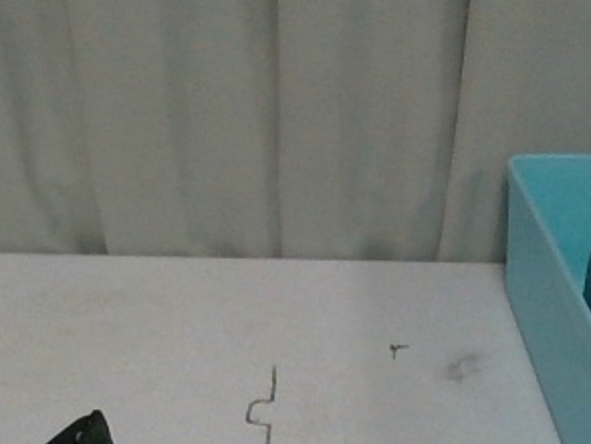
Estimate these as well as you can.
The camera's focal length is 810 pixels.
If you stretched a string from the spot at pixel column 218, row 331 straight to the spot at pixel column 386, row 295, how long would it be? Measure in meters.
0.123 metres
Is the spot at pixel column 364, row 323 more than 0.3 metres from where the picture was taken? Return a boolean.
true
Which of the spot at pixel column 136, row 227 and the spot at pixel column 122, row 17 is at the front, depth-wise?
the spot at pixel column 122, row 17
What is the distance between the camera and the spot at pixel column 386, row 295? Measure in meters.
0.578 metres
